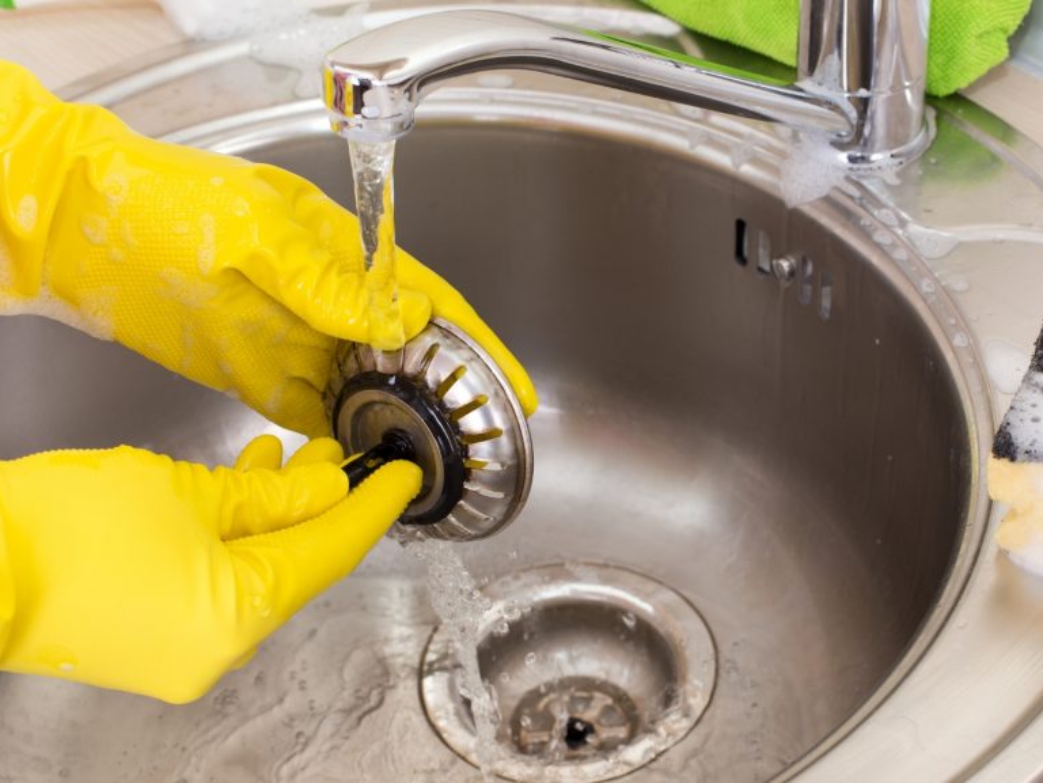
Would the sink drain hole seen at (x=577, y=673) be farther from the viewpoint than the black rubber gasket seen at (x=406, y=445)? Answer: yes
Please determine how far apart the curved faucet spout seen at (x=553, y=49) and the sink strainer basket seen at (x=436, y=431) are. Roughly is fine. Answer: about 14 cm
What's the 3D distance the sink drain hole seen at (x=577, y=673) to the black rubber gasket seen at (x=406, y=445)? Roughly is fine. Answer: about 17 cm
closer one? the sink strainer basket seen at (x=436, y=431) / the surface at (x=568, y=515) Answer: the sink strainer basket seen at (x=436, y=431)
